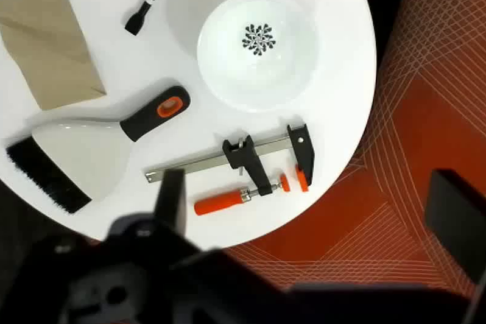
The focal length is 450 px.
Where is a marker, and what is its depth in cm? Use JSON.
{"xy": [134, 24], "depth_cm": 56.9}
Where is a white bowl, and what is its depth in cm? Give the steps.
Location: (256, 53)
Edge pixels: (197, 51), (316, 51)
Apparent span = 316 - 197 = 119 px
Real span ≈ 14.2 cm
Depth = focal length × real span / apparent span = 450 × 14.2 / 119 = 53.7 cm
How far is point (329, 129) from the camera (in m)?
0.637
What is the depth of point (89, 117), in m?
0.645
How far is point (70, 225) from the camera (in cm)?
74.3
